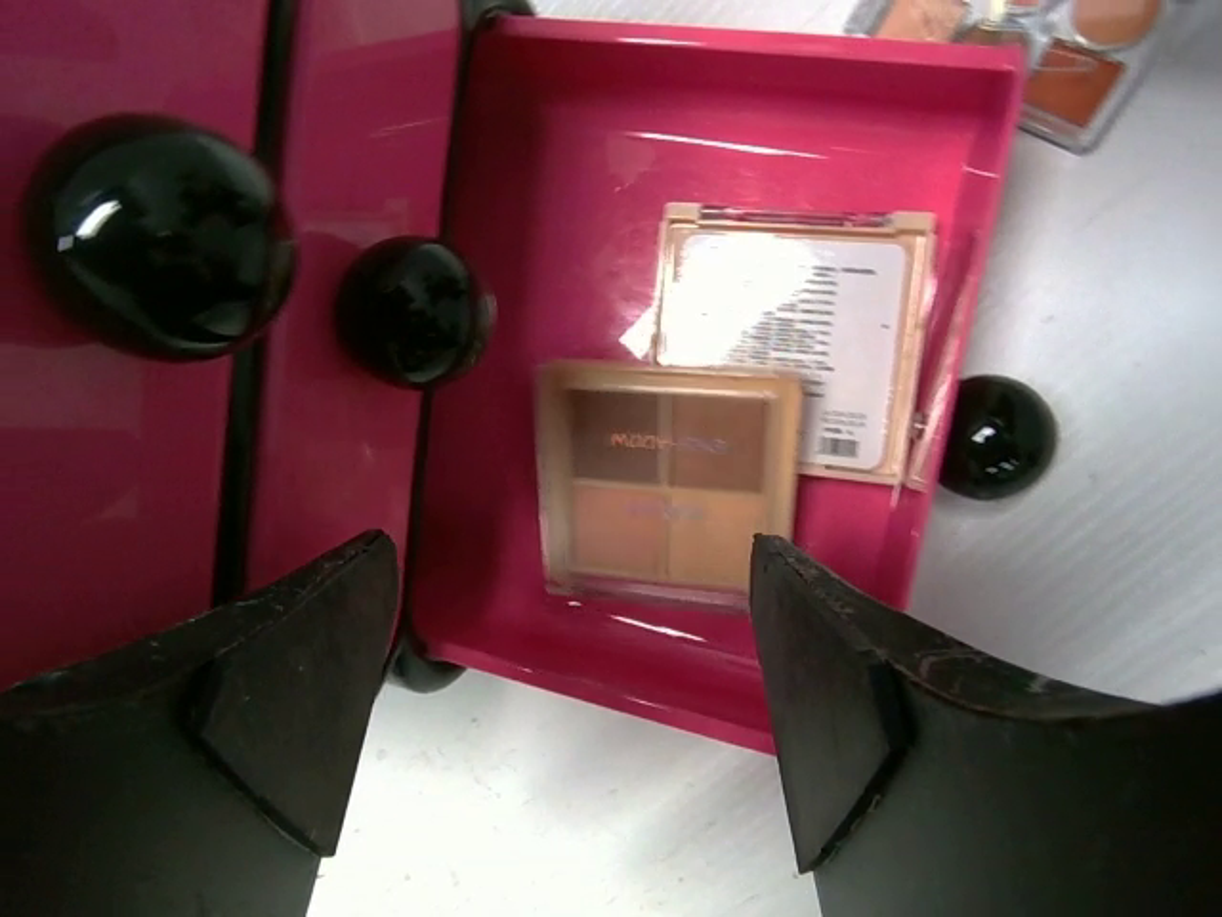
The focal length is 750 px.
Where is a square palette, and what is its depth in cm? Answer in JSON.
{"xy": [669, 467], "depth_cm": 20.1}
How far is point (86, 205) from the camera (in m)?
0.086
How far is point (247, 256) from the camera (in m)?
0.092
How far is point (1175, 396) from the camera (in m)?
0.185
